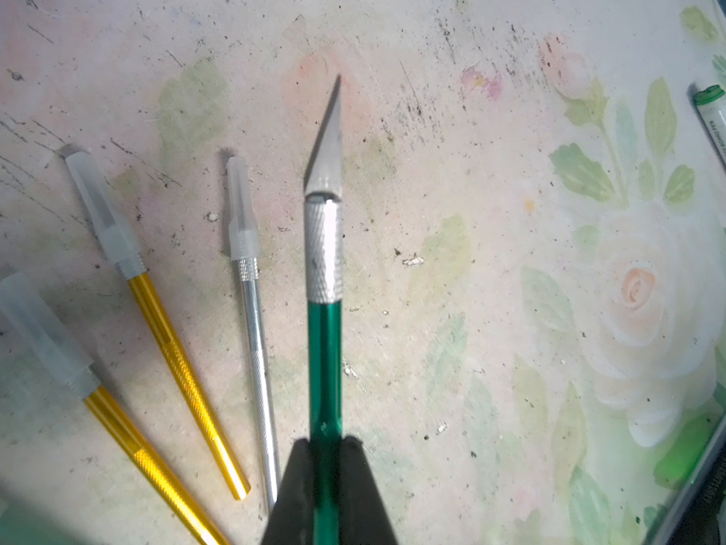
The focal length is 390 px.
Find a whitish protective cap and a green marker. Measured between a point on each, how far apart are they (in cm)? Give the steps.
Whitish protective cap: pixel (57, 350), depth ~ 13.9 cm
Green marker: pixel (714, 108), depth ~ 25.8 cm
Offset in the image plane ~ 37.4 cm
Depth offset = 25.8 - 13.9 = 11.9 cm
Distance = sqrt(offset in the image plane**2 + depth offset**2) = sqrt(37.4**2 + 11.9**2) = 39.2 cm
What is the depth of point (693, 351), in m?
0.248
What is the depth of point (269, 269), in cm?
16.7
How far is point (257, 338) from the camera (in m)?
0.161
